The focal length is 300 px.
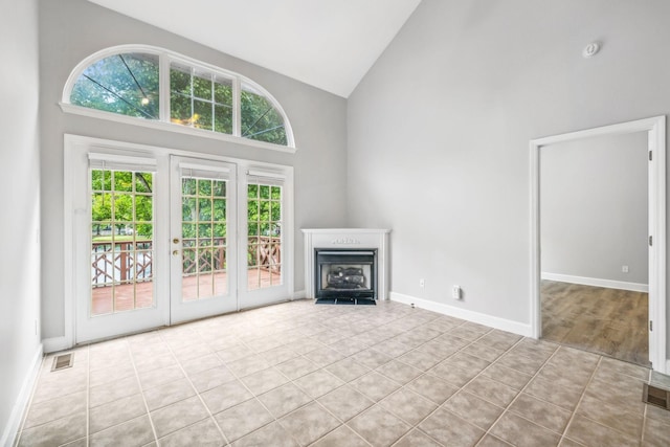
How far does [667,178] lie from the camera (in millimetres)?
2492

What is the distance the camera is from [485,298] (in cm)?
362

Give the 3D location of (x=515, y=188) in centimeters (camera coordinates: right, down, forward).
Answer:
(202, -39, 335)

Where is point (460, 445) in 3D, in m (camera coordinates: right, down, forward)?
(0.72, 1.27, 1.71)

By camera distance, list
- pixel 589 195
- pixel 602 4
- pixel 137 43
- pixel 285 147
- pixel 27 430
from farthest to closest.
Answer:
pixel 589 195
pixel 285 147
pixel 137 43
pixel 602 4
pixel 27 430

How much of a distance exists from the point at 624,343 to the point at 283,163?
15.0 feet

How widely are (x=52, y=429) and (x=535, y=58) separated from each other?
16.7 feet

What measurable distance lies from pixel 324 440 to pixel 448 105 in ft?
12.8

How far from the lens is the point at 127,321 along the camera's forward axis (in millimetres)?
3346

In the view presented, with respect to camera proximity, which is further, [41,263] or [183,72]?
[183,72]

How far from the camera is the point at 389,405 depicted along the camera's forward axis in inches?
81.7

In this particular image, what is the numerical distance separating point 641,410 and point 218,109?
503 centimetres

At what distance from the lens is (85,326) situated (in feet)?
10.2

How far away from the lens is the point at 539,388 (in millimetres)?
2277

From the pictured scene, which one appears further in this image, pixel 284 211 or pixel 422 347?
pixel 284 211

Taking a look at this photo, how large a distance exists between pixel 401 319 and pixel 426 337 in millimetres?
582

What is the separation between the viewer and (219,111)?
4.07 meters

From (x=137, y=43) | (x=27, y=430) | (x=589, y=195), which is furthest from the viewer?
(x=589, y=195)

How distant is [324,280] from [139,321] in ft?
8.19

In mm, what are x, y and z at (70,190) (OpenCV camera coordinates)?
(-2661, -337, 3016)

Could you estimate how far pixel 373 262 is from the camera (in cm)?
471

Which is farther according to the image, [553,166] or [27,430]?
[553,166]

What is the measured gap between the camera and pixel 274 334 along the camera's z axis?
337 cm
